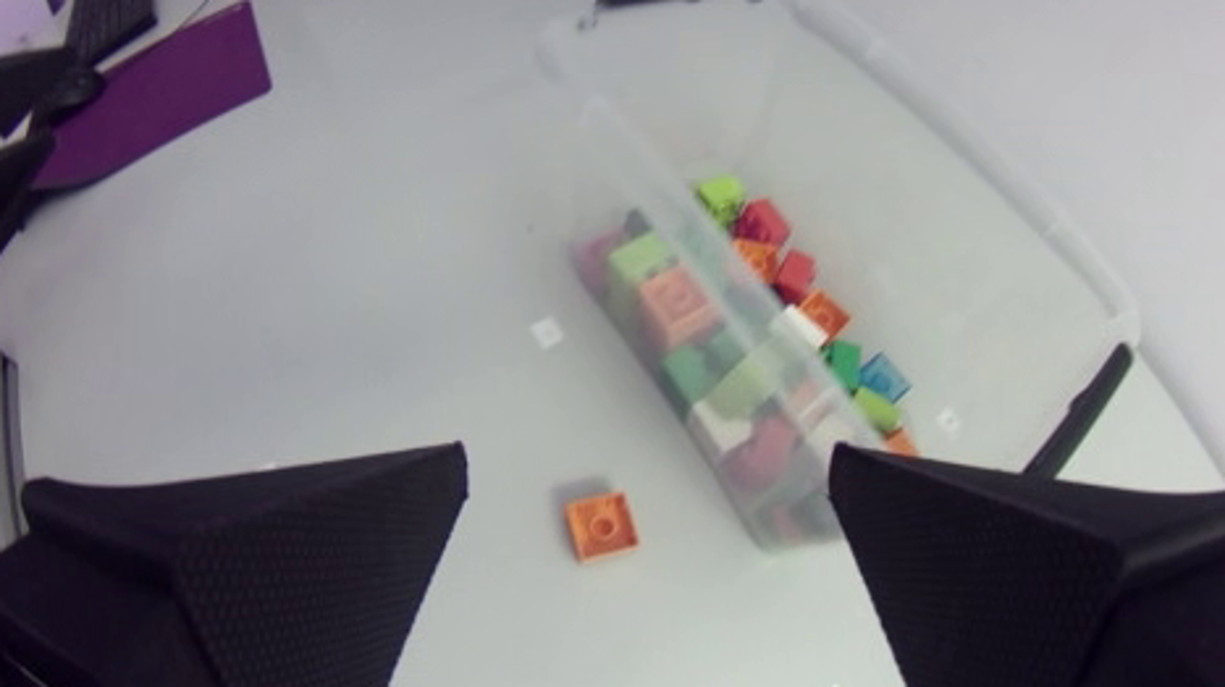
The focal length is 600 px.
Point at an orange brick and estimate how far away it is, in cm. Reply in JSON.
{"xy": [602, 517], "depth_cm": 29.3}
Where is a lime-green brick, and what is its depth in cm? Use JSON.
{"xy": [885, 410], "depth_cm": 33.4}
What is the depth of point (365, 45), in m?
0.511
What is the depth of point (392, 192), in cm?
41.3
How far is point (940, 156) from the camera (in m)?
0.291
